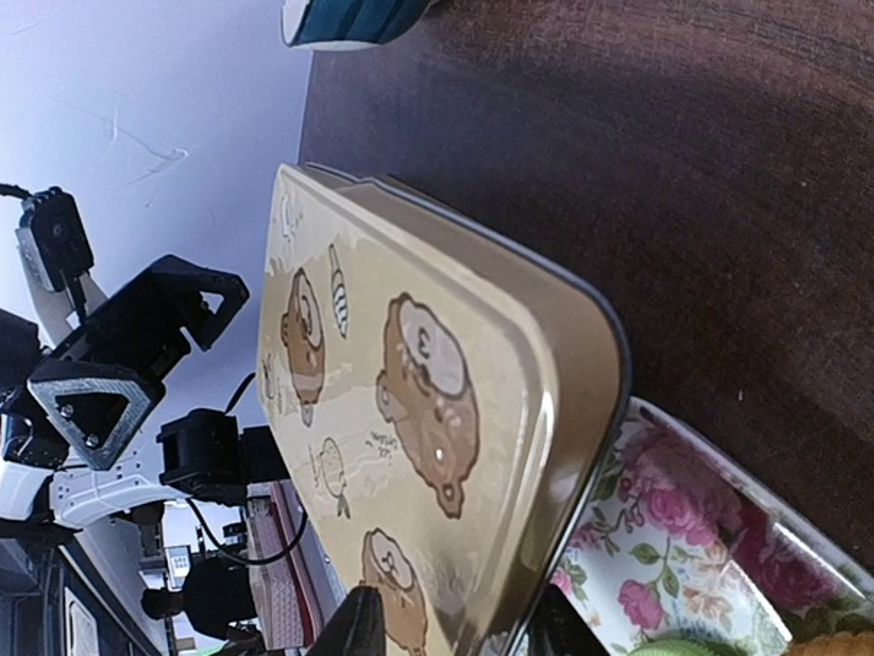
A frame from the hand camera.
Q: In the approach direction, what's the distance between the fingertips and the tray at (434, 362)?
A: 1.1 cm in the pointing direction.
Q: Tell me how to nudge the arm so it's aiming right at the tray at (434, 362).
A: 0.4 cm to the left and 5.1 cm up.
